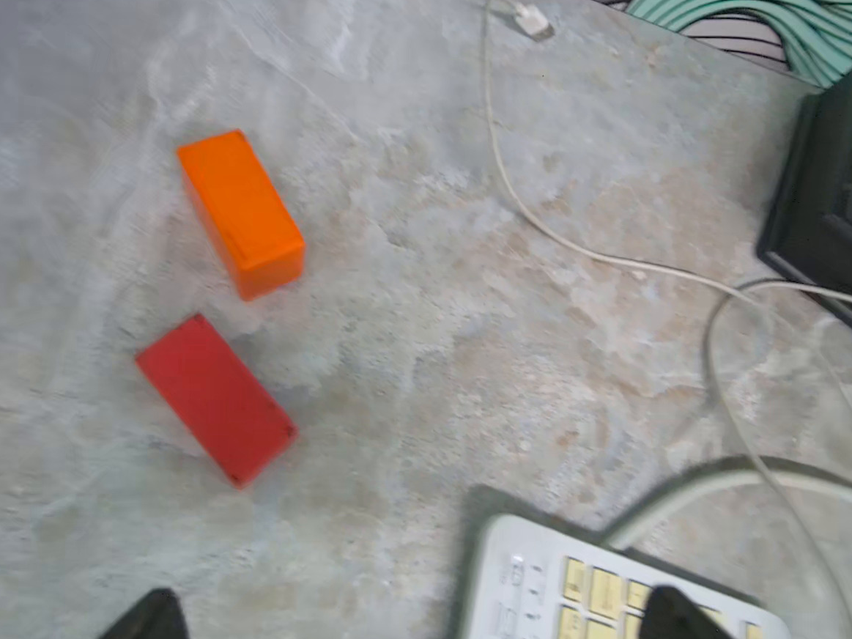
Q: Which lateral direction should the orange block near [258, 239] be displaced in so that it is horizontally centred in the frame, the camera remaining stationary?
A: Right.
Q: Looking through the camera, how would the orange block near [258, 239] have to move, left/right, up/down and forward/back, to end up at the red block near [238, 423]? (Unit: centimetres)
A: 0.3cm left, 6.6cm down, 1.3cm back.
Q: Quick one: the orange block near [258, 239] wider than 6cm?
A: No.
